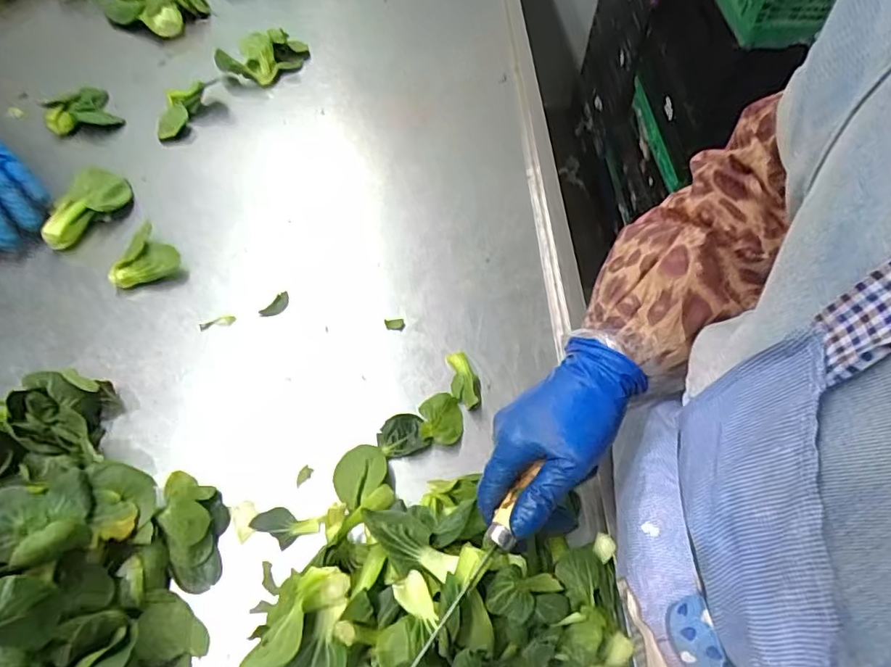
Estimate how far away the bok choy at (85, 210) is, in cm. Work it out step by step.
Edge pixels: (43, 240), (126, 179)
Physical span ≈ 10.5 cm
Span in pixels = √((126 − 43)² + (240 − 179)²) = 103 px
Focal length ≈ 550 px
Depth = focal length × physical span ÷ span in pixels = 550 × 10.5 ÷ 103 = 56.1 cm
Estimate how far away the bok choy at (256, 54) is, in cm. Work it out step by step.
Edge pixels: (228, 73), (300, 41)
Physical span ≈ 10.1 cm
Span in pixels = √((300 − 228)² + (73 − 41)²) = 79 px
Depth = focal length × physical span ÷ span in pixels = 550 × 10.1 ÷ 79 = 70.3 cm
